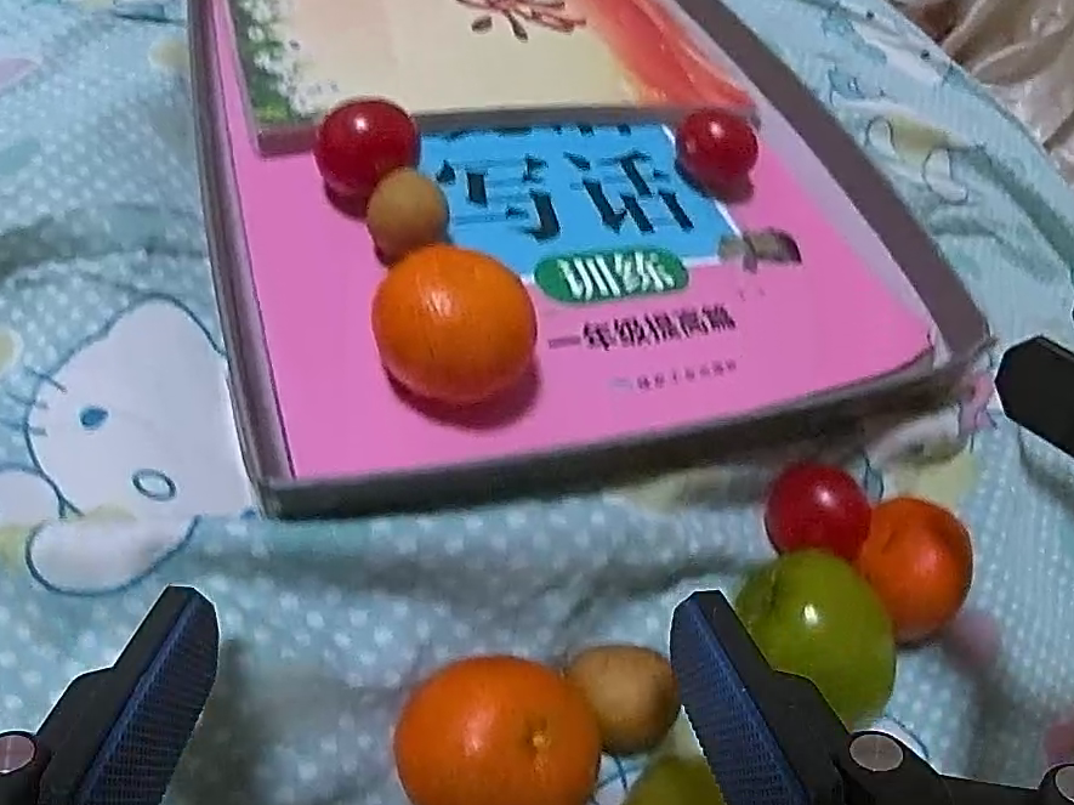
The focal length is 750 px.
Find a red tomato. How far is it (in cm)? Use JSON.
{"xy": [364, 147], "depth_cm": 20.2}
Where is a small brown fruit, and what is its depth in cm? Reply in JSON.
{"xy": [625, 697], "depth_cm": 14.8}
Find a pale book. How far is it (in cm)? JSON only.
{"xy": [395, 11], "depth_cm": 27.2}
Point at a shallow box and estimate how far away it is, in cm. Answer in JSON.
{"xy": [822, 129], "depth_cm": 25.8}
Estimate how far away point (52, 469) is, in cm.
16.0
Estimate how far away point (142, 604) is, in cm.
13.3
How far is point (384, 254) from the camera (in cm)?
21.0
